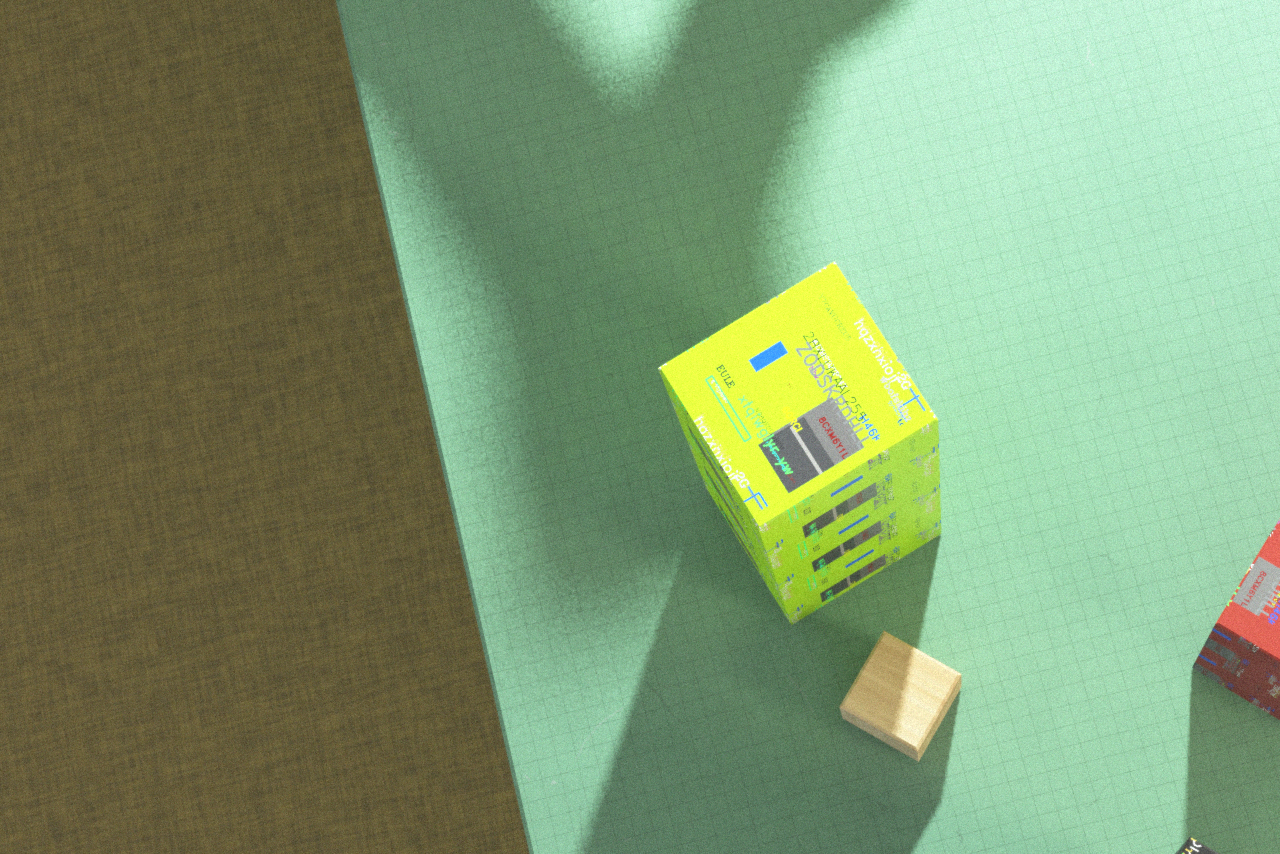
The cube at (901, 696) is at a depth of 1.1 m.
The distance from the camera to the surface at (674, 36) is 1.2 m.
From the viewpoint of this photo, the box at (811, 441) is 1.0 m away.
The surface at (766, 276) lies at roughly 1.2 m from the camera.
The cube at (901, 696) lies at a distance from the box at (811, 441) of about 0.2 m.
